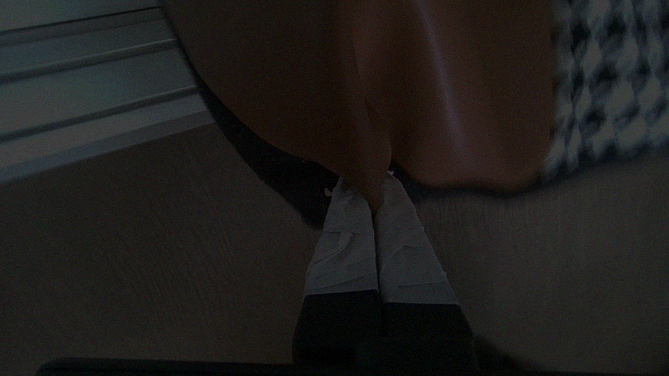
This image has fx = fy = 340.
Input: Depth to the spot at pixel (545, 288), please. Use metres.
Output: 0.742 metres
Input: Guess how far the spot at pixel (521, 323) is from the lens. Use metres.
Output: 0.747 metres
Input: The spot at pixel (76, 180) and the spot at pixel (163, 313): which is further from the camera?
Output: The spot at pixel (163, 313)
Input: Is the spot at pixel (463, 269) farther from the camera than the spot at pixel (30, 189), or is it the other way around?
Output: The spot at pixel (463, 269)
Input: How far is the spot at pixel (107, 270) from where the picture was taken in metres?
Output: 0.383 metres
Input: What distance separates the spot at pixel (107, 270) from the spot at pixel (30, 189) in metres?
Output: 0.112 metres
